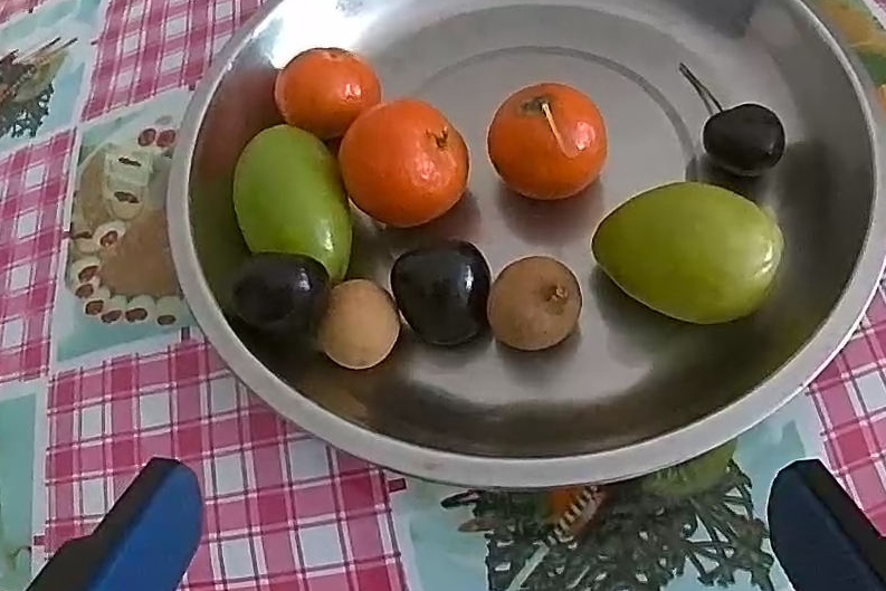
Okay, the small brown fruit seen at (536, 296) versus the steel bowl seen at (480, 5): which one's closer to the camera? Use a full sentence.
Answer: Weighing the small brown fruit seen at (536, 296) against the steel bowl seen at (480, 5) for camera distance, the nearer is the small brown fruit.
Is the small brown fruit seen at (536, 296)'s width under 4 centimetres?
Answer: Yes.
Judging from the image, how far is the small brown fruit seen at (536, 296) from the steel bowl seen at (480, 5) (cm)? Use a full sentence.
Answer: The small brown fruit seen at (536, 296) and the steel bowl seen at (480, 5) are 14.4 centimetres apart.
